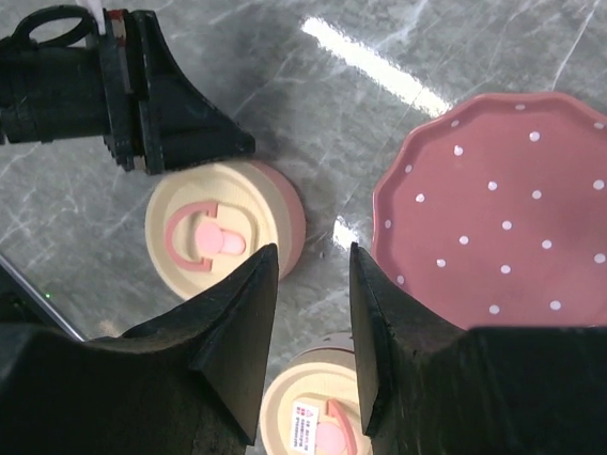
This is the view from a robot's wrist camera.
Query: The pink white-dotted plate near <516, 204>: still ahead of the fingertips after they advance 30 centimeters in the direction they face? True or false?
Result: false
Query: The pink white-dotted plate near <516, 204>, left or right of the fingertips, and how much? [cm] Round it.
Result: right: 14 centimeters
